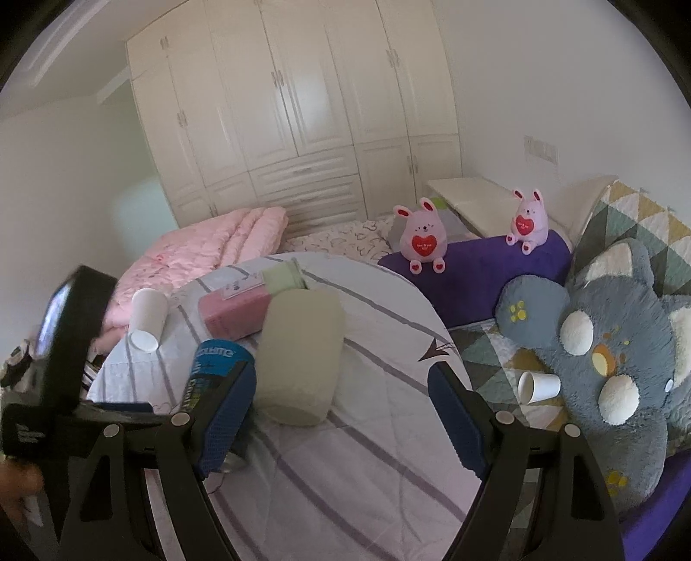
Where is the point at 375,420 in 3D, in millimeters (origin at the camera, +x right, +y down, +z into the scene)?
(28, 101, 197)

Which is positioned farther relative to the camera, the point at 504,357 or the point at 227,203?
the point at 227,203

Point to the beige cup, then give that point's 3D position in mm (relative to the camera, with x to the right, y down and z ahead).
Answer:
(302, 354), at (-28, 44, 196)

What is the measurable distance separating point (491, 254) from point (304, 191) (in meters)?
1.570

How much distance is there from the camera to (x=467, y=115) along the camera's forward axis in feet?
4.252

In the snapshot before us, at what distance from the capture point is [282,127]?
1551 mm

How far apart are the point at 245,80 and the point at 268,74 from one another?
0.173 meters

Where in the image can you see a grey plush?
[605, 341]

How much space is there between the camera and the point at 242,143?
1603 millimetres

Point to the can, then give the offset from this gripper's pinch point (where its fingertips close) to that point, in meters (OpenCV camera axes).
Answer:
[207, 371], offset (-0.111, 0.027, 0.067)

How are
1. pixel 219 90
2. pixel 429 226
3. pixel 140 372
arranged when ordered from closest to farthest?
pixel 140 372
pixel 429 226
pixel 219 90

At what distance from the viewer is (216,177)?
1.742 metres

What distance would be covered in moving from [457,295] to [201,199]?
6.634ft

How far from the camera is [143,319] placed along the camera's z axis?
0.315 metres

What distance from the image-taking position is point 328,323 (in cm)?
22.3

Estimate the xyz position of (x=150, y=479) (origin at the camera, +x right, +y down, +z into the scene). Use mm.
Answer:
(-189, 183, 165)

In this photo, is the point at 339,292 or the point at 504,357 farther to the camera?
the point at 504,357

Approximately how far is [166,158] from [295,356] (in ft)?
7.426

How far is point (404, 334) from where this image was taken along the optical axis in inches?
10.46

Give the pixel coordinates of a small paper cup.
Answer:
[538,386]

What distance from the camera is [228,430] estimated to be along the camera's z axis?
0.265 feet
